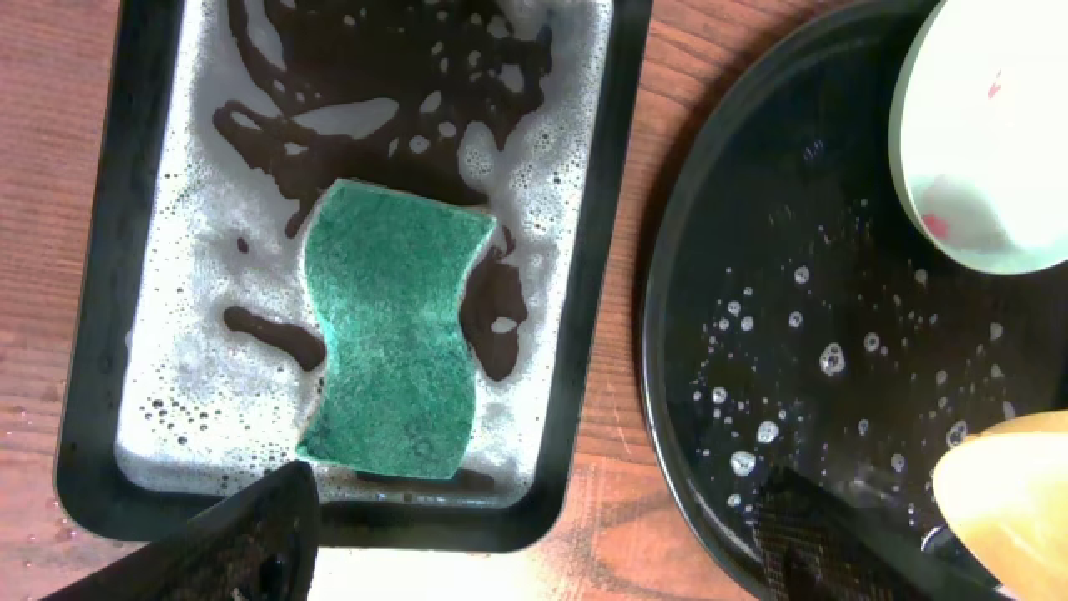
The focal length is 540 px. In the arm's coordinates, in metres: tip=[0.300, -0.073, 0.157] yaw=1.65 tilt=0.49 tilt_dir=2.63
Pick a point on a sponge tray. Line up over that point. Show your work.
Sponge tray: pixel (588, 334)
Going straight down, the gripper lands at: (443, 363)
Error right in the picture ≈ 0.070 m
Error up in the picture ≈ 0.008 m
Picture right, in the arm's axes = (cos(yaw), sin(yaw)) = (cos(1.65), sin(1.65)) = (-0.079, 0.997)
Picture up, in the arm's axes = (-sin(yaw), cos(yaw)) = (-0.997, -0.079)
Move = error right × picture right + error up × picture up = 0.070 × (-0.079, 0.997) + 0.008 × (-0.997, -0.079) = (-0.014, 0.069) m
Goal = tip + move = (0.300, -0.073) + (-0.014, 0.069) = (0.286, -0.004) m
Distance to move = √((-0.014)² + 0.069²) = 0.070 m
Lined up before the move (within 0.02 m)? 0.070 ≥ 0.02, so no
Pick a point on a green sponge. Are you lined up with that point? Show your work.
Green sponge: pixel (396, 326)
Going straight down, the gripper lands at: (443, 363)
Error right in the picture ≈ -0.019 m
Error up in the picture ≈ 0.016 m
Picture right, in the arm's axes = (cos(yaw), sin(yaw)) = (cos(1.65), sin(1.65)) = (-0.079, 0.997)
Picture up, in the arm's axes = (-sin(yaw), cos(yaw)) = (-0.997, -0.079)
Move = error right × picture right + error up × picture up = -0.019 × (-0.079, 0.997) + 0.016 × (-0.997, -0.079) = (-0.014, -0.020) m
Goal = tip + move = (0.300, -0.073) + (-0.014, -0.020) = (0.286, -0.093) m
Distance to move = √((-0.014)² + (-0.020)²) = 0.024 m
Lined up (within 0.02 m)? 0.024 ≥ 0.02, so no
